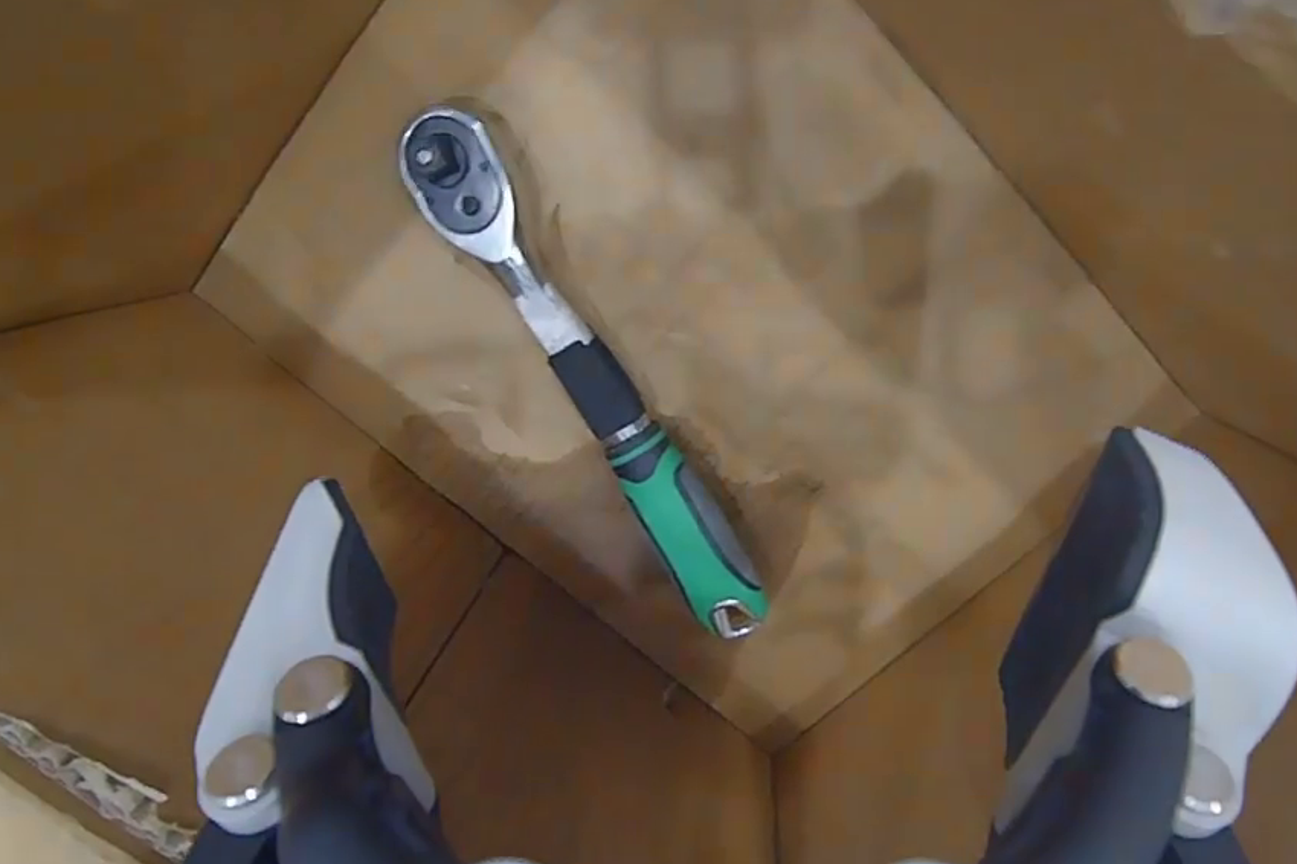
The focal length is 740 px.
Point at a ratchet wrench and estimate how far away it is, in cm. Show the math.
Position in the image: (565, 344)
Endpoints: (421, 115), (742, 637)
Size in pixels = sqrt((742 - 421)^2 + (637 - 115)^2) = 613 px
Real size ≈ 20.1 cm
Depth = focal length * real size / size in pixels = 740 * 20.1 / 613 = 24.3 cm
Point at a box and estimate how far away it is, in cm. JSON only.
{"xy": [96, 54], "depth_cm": 14.1}
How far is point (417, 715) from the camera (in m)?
0.20
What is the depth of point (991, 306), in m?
0.26
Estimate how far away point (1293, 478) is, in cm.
21.6
